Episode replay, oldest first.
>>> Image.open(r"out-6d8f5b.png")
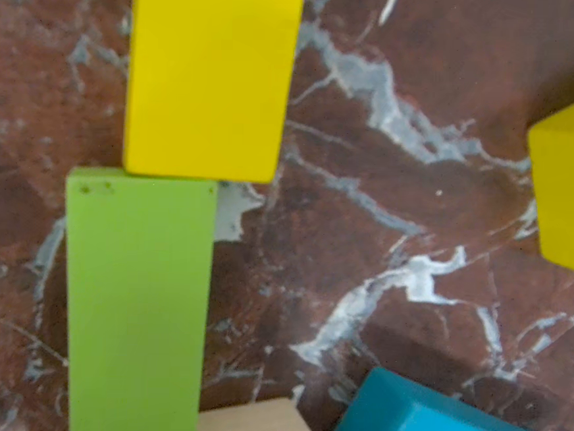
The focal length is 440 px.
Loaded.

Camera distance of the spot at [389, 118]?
9.7 centimetres
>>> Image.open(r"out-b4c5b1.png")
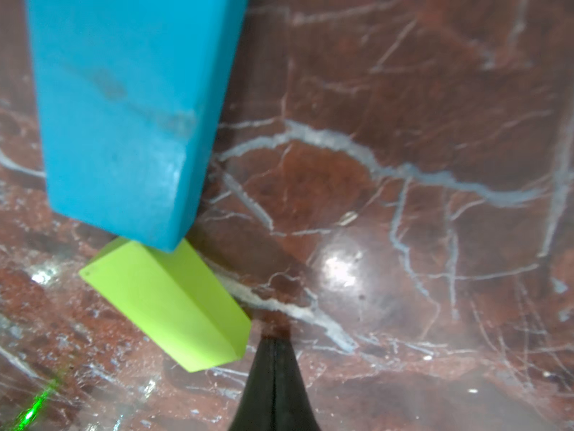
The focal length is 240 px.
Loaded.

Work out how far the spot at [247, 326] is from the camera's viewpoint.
8.5 centimetres
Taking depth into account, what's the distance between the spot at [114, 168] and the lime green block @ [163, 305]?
4.0 centimetres
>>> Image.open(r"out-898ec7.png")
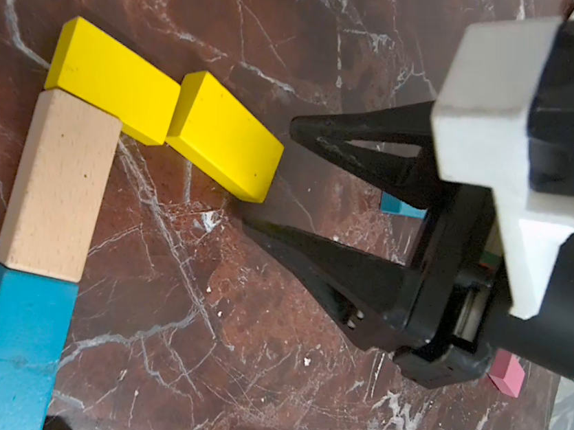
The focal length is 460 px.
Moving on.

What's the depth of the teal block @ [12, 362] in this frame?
13.8 centimetres
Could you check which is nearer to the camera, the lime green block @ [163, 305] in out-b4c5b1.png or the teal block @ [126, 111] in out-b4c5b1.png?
The teal block
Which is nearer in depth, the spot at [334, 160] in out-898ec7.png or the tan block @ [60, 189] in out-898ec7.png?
The tan block @ [60, 189] in out-898ec7.png
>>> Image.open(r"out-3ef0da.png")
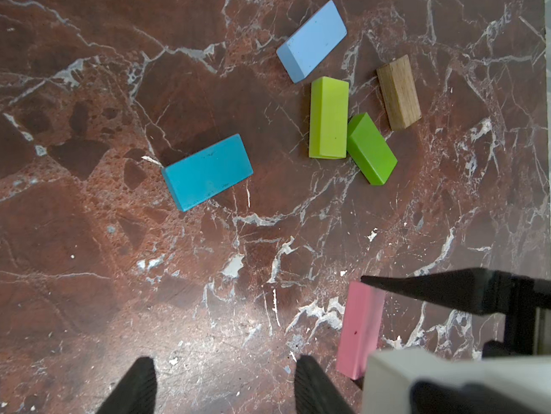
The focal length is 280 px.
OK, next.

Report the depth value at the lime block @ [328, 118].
25.1 centimetres
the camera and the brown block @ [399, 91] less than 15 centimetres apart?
No
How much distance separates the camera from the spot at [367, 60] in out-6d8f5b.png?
9.3 centimetres
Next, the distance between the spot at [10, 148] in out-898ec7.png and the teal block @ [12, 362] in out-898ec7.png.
7.0 centimetres
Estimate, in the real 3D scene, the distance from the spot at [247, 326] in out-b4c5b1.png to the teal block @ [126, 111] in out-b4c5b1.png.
7.1 centimetres
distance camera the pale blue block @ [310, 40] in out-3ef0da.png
23.6 centimetres
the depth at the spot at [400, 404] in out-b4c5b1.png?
11.3 centimetres
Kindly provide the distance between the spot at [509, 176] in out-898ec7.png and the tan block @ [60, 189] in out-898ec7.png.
13.1 centimetres
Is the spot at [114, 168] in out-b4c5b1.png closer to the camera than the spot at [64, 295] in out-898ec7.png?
Yes
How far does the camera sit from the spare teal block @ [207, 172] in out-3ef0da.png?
19.2 centimetres
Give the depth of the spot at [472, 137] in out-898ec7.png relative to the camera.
13.4 centimetres
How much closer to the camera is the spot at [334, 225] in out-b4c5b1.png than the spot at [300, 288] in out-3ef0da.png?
19.2 centimetres
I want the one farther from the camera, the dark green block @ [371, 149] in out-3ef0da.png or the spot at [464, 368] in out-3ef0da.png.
The dark green block @ [371, 149] in out-3ef0da.png
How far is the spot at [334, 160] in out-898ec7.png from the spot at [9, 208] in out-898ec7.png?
15.5 centimetres
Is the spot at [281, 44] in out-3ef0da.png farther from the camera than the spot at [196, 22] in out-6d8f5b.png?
Yes
